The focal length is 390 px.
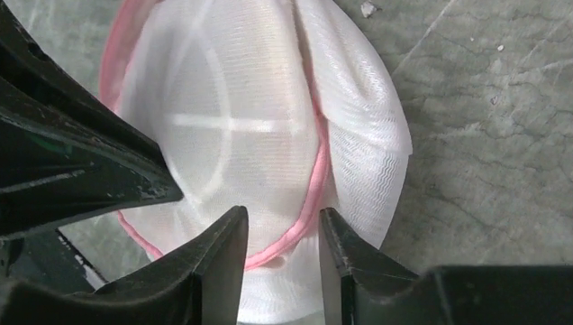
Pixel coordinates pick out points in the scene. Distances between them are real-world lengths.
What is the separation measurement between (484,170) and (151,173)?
133 mm

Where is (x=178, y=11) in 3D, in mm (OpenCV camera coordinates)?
(-47, -66, 173)

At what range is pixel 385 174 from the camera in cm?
13.8

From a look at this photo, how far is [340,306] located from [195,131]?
10.6 cm

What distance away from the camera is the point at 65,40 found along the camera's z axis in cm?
30.7

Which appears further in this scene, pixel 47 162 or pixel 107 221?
pixel 107 221

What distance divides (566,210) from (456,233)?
37 millimetres

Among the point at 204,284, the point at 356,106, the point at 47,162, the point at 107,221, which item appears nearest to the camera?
the point at 204,284

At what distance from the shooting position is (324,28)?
0.139 meters

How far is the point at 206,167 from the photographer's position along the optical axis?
0.165 meters

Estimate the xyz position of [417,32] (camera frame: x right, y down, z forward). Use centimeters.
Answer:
(5.2, -5.1, 15.3)

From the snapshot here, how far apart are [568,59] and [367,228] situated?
88 mm

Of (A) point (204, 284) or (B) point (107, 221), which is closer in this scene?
(A) point (204, 284)

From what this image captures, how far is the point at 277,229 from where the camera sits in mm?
160

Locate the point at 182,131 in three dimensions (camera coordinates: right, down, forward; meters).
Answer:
(-0.044, -0.013, 0.169)

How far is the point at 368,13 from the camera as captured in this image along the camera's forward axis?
6.49 inches

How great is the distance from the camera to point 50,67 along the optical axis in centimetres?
16.6

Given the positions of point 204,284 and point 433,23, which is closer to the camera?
point 204,284

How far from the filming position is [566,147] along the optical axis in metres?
0.127

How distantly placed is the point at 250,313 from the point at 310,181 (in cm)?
7.2

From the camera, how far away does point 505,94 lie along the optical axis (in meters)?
0.136

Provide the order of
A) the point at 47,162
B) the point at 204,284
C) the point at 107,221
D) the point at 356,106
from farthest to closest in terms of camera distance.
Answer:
1. the point at 107,221
2. the point at 47,162
3. the point at 356,106
4. the point at 204,284

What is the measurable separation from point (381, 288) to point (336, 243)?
32mm
